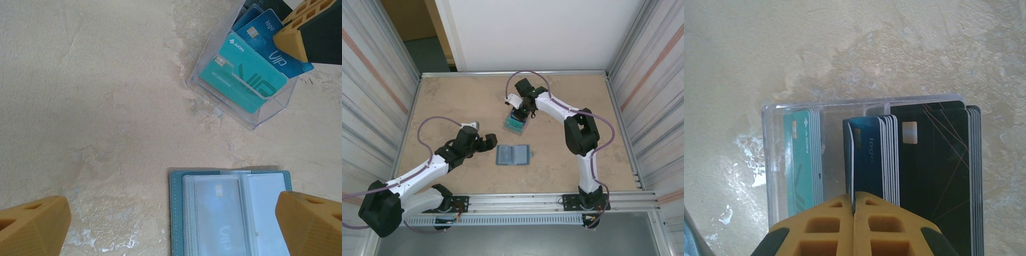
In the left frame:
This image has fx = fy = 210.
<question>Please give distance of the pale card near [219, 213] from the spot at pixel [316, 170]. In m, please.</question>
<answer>0.19</answer>
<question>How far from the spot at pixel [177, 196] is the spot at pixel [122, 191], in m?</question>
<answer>0.05</answer>
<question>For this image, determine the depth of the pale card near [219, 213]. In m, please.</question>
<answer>0.20</answer>
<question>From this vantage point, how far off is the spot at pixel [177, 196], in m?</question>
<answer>0.20</answer>
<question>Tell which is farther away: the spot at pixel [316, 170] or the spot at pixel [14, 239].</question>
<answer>spot at pixel [316, 170]</answer>
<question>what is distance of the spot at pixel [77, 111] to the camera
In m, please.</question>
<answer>0.18</answer>
